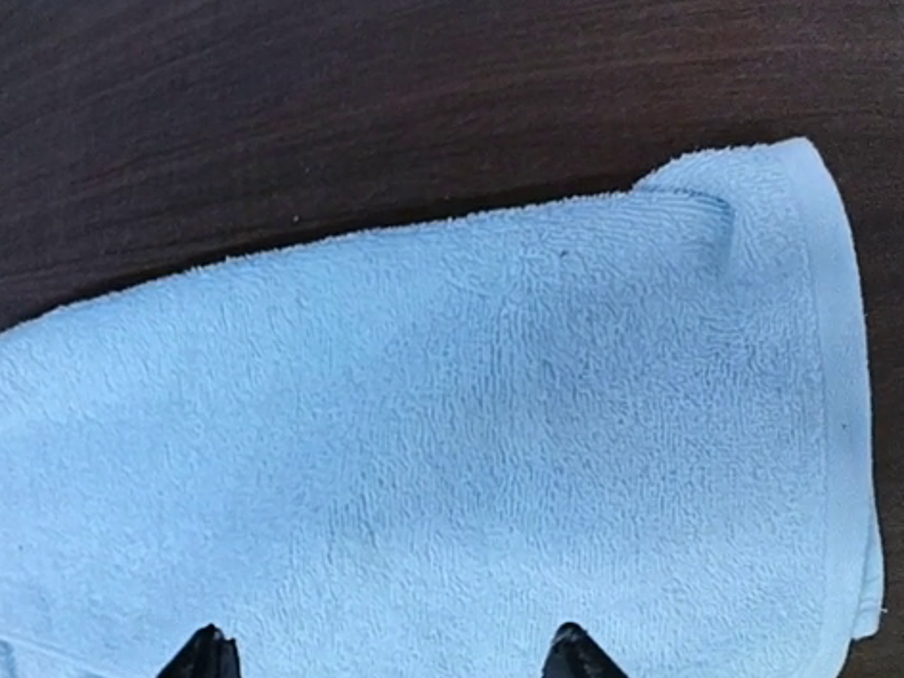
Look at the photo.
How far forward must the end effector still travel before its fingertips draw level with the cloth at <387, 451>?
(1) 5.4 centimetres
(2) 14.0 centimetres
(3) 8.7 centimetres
3

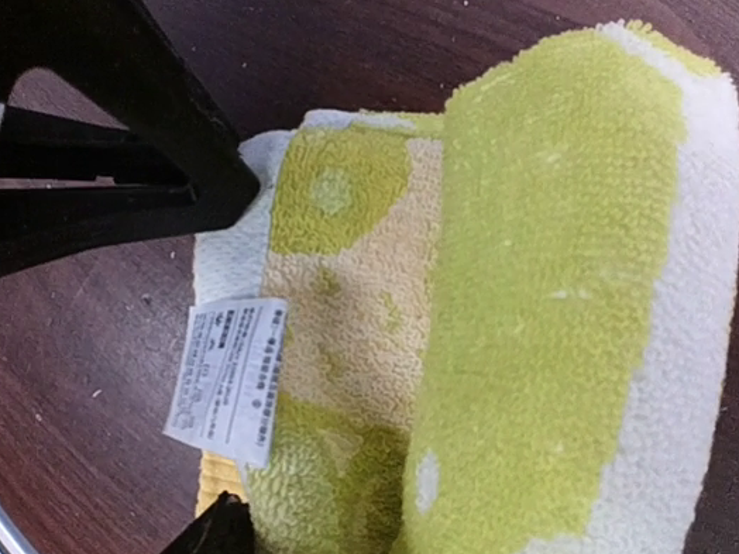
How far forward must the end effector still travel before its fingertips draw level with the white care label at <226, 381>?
1.2 centimetres

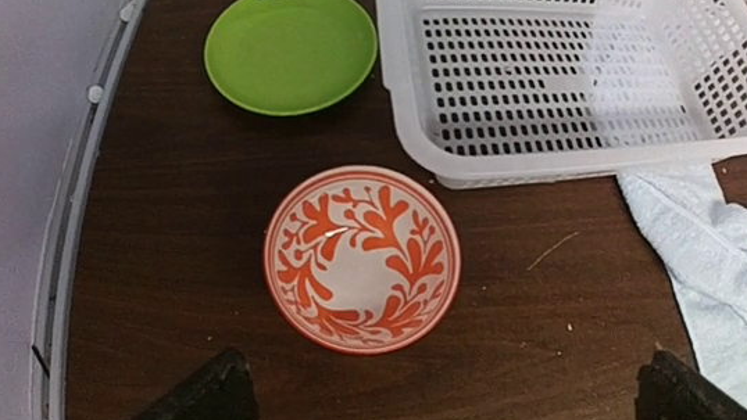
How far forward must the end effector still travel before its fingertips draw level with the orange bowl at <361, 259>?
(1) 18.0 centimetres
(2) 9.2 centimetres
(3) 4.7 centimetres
1

